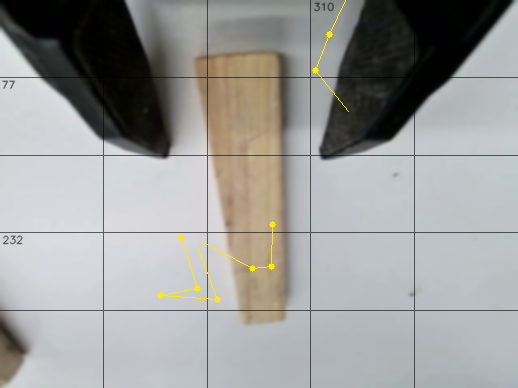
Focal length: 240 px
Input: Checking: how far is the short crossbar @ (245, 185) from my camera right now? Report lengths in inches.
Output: 4.0 in.
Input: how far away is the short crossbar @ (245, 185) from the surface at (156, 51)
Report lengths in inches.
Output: 2.3 in.
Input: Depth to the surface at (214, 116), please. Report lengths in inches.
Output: 3.5 in.
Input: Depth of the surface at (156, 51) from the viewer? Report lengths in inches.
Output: 3.5 in.
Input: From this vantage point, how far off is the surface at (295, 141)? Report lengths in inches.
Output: 4.2 in.
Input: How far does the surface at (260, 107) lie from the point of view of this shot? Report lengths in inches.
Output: 3.3 in.
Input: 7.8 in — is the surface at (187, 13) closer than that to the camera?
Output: Yep.
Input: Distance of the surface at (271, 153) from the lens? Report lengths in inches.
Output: 3.7 in.
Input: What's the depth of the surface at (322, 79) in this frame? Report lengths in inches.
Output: 3.7 in.
